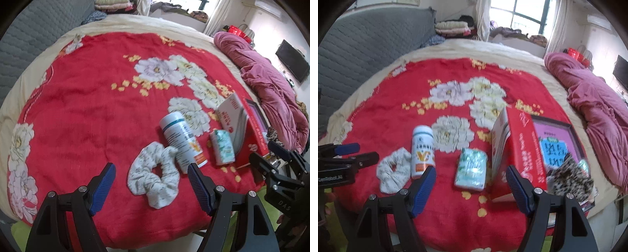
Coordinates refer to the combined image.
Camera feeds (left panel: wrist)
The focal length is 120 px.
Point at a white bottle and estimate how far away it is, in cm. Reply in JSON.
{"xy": [182, 141], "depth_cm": 19.3}
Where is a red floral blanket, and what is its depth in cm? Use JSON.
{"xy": [87, 101], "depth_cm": 22.2}
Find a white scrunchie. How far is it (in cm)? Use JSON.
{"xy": [154, 177], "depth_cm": 16.9}
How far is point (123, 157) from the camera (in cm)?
18.9
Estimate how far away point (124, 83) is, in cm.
27.3
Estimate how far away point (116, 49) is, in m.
0.355
